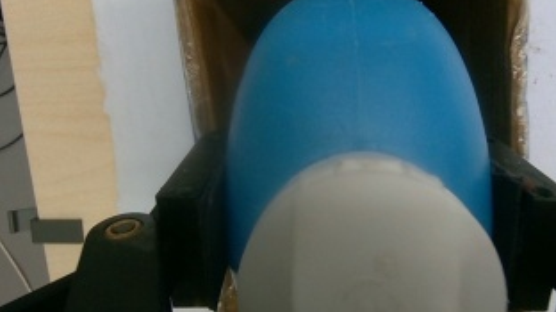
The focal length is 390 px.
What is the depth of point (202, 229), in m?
0.069
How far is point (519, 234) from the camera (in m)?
0.072
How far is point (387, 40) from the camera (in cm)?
7.2
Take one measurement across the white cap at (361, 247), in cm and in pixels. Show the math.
Actual size ≈ 3.7 cm
Opposite edges: (246, 247), (492, 247)
Apparent size = 492 − 246 = 246 px
